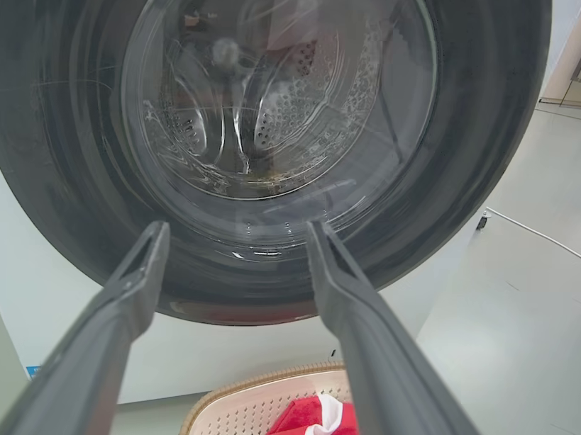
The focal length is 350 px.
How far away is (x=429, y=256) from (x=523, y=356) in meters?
0.618

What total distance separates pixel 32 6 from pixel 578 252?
1658 mm

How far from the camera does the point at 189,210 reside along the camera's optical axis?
365 millimetres

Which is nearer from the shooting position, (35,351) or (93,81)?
(93,81)

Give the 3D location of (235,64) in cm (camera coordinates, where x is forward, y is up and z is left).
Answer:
(32.6, 14.7, 5.2)

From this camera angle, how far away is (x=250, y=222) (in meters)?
0.405

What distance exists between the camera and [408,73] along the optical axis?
36.6cm

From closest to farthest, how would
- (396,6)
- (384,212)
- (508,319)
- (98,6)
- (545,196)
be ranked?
(98,6) → (396,6) → (384,212) → (508,319) → (545,196)

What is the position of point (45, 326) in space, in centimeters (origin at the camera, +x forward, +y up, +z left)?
(37.5, -13.5, 29.8)

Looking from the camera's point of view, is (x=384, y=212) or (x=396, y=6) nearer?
(x=396, y=6)

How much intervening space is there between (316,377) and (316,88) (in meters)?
0.378

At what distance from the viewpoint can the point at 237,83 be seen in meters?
0.341

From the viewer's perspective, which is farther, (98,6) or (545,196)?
(545,196)

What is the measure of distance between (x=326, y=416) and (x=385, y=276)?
0.705ft

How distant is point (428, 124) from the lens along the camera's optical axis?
39.2 centimetres

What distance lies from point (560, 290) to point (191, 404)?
3.771 ft

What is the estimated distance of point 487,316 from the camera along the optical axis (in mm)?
972

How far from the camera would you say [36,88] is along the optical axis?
0.230 metres

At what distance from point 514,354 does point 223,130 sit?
34.86 inches

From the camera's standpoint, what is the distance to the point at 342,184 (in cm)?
43.9

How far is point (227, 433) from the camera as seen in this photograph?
454mm

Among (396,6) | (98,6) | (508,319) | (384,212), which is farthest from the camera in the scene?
(508,319)

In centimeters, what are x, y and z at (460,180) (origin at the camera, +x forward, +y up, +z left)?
(42.0, 4.2, -18.9)
